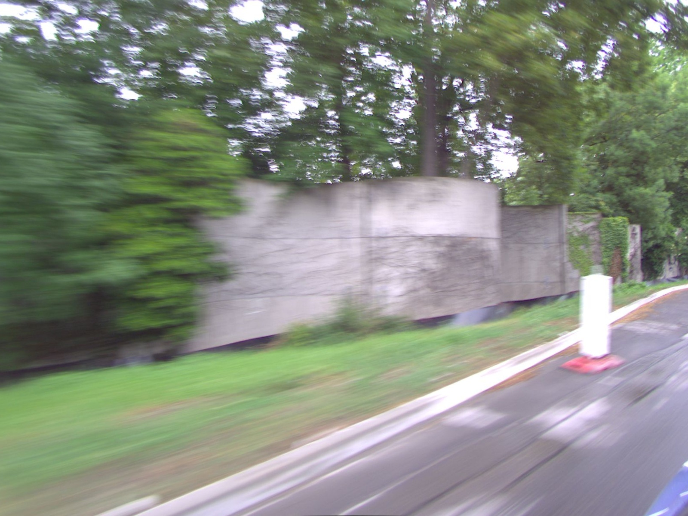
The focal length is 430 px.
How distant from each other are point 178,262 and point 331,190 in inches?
212

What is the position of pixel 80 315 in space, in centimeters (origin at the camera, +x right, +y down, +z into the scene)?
(-507, 107, 839)

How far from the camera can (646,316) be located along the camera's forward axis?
35.3 ft

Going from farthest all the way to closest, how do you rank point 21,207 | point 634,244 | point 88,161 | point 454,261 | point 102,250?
point 634,244 → point 454,261 → point 88,161 → point 102,250 → point 21,207

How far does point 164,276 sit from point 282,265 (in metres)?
4.35

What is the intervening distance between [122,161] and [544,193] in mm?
23571

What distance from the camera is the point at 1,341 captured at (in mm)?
7576

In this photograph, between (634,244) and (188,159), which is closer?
(188,159)

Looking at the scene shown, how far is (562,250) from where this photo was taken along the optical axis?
16655mm

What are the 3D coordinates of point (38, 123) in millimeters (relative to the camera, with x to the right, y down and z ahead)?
(-4687, -1990, 6667)

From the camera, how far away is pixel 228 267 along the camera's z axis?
8.65 metres

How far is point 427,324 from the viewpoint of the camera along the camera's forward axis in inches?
421

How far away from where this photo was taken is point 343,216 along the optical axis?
38.6 feet

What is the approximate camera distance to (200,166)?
7.89 meters

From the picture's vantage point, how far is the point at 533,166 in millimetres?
23430

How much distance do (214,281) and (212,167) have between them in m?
2.19

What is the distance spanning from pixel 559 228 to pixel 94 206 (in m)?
15.8

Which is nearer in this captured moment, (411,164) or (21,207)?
(21,207)

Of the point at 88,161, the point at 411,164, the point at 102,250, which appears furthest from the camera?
the point at 411,164

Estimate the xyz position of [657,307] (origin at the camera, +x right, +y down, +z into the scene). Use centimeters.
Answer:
(941, 142, 1256)

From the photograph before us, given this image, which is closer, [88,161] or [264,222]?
[88,161]

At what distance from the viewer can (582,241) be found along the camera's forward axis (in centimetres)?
1987

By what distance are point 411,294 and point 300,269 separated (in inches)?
122
